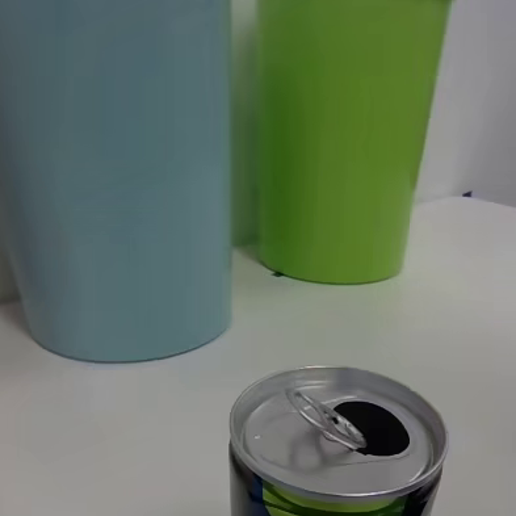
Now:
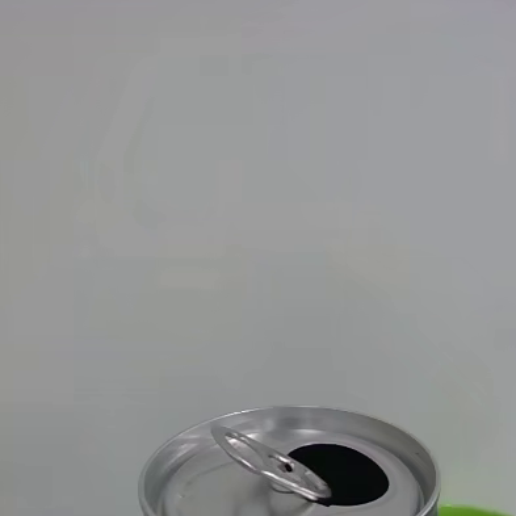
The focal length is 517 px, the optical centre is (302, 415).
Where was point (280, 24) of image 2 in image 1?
out of view
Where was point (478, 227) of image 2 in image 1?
out of view
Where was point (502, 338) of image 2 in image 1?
out of view
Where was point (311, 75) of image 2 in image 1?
out of view
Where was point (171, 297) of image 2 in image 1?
out of view
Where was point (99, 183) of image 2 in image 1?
out of view
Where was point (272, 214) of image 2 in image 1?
out of view
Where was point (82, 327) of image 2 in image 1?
out of view
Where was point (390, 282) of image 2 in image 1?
out of view
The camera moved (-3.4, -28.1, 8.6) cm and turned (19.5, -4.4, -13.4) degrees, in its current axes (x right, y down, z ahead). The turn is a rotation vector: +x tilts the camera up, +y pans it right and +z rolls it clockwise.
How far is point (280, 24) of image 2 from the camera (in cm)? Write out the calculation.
In image 1: out of view, so can't triangulate
Depth by eye ≈ 24.1 cm
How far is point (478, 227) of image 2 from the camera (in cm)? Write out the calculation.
In image 1: out of view, so can't triangulate
Depth by eye ≈ 36.7 cm
